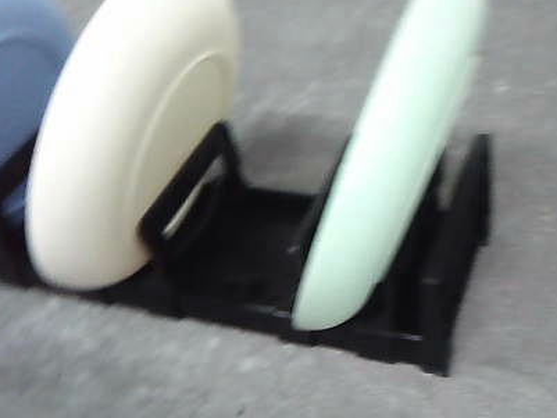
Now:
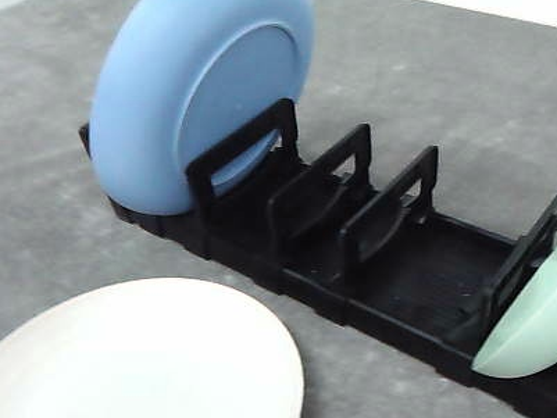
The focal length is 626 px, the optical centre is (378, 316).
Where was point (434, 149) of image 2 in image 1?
[224, 124]
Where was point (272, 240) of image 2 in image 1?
hidden
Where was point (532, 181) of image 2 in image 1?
[343, 136]
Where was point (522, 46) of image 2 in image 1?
[314, 7]
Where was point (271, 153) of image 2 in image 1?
hidden
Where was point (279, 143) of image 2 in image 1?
hidden
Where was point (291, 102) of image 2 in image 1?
hidden
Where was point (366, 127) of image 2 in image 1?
hidden
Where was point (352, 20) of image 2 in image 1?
hidden
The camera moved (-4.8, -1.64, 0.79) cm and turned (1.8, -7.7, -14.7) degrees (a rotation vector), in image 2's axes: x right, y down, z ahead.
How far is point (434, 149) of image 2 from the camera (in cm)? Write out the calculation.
Same point in image 1: (224, 124)
Lens distortion: small
Corrected for the turn = (224, 124) rotated by (-1.8, 7.7, 14.7) degrees = (360, 127)
Parallax in x = 360 - 434 = -74 px
Pixels from centre = 360 - 378 = -18 px
Depth = (focal length * move right - pixels from centre * move ahead) / parallax = (626 * (-4.8) - (-18) * 0.79) / (-74) = (-3004.8 - (-14.22)) / (-74) = -2990.58 / (-74) = 40.4 cm
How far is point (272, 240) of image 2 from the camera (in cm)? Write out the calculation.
Same point in image 1: hidden, so can't triangulate
Estimated depth ~ 40.6 cm
